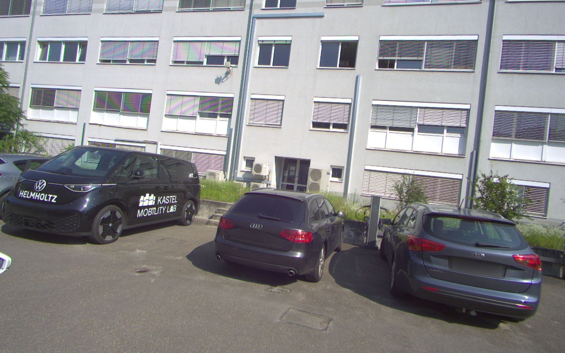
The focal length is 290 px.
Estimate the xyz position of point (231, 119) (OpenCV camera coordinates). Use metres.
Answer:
(-2.86, -3.41, 15.90)

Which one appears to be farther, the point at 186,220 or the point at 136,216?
the point at 186,220

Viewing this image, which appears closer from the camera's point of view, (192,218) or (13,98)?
(192,218)

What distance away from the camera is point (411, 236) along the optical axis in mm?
4273

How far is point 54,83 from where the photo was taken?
1892 cm

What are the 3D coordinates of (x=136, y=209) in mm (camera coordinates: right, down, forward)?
(-3189, 521, 6287)

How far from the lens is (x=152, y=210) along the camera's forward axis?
682cm

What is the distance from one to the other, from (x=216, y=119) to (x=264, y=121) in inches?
111

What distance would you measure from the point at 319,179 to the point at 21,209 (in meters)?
11.0

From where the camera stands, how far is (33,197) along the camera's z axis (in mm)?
5133

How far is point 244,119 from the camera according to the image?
15.6m

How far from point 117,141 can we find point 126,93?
2819 mm

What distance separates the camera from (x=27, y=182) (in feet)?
17.4

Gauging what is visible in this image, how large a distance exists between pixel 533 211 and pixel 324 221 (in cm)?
1228

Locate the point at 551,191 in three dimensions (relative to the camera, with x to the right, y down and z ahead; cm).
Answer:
(1128, 29, 1222)

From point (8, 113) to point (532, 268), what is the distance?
75.7ft

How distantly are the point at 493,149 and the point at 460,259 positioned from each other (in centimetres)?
1186

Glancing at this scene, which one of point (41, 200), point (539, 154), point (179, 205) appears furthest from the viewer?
point (539, 154)

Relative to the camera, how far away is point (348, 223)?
8.81 meters

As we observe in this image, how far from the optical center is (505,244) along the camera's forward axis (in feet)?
12.0

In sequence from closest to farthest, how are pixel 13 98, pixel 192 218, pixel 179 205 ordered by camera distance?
pixel 179 205, pixel 192 218, pixel 13 98

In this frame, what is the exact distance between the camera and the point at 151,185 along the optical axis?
672cm

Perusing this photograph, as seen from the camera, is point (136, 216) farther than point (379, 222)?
No
